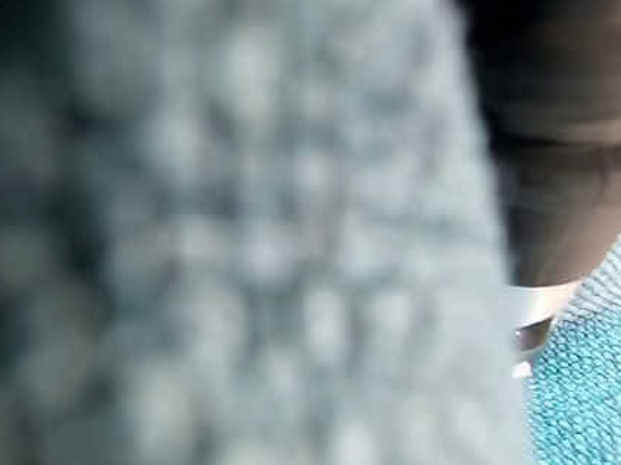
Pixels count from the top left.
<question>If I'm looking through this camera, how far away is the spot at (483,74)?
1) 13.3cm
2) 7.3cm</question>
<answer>2)</answer>
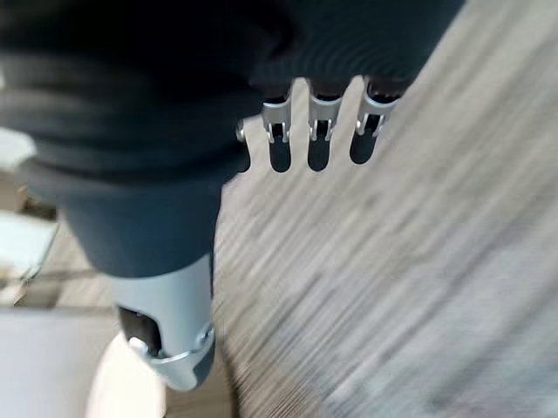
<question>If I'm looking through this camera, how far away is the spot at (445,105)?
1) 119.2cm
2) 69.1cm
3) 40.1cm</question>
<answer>2)</answer>
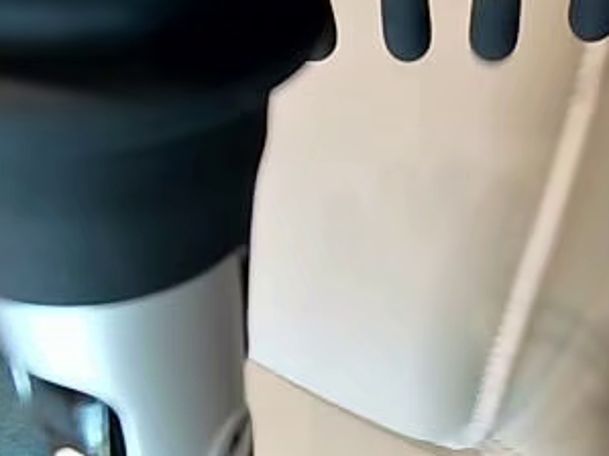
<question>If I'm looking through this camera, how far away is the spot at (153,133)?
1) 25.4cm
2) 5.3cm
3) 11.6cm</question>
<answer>2)</answer>
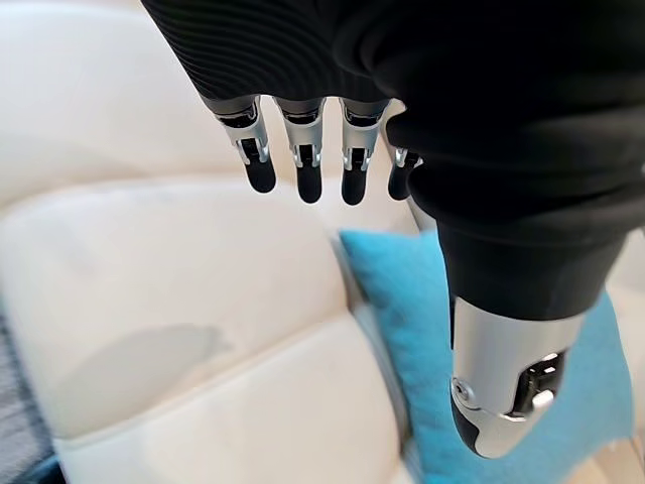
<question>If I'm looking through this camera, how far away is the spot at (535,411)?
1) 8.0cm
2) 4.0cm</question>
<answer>1)</answer>
